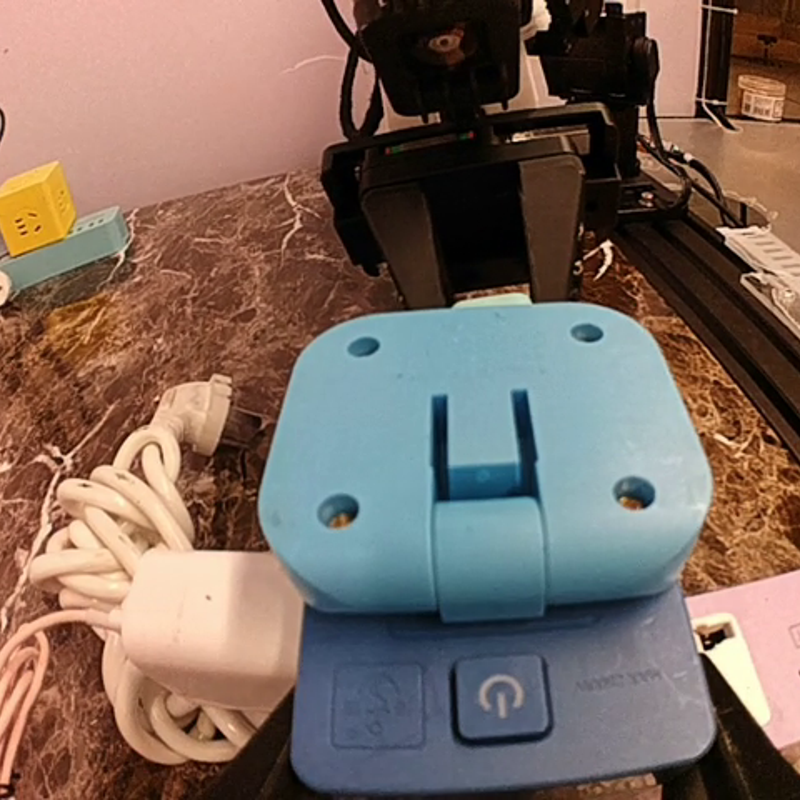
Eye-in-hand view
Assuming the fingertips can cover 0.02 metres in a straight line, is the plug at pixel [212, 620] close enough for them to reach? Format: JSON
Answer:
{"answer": false}
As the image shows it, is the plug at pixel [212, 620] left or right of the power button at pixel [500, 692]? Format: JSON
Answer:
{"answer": "left"}
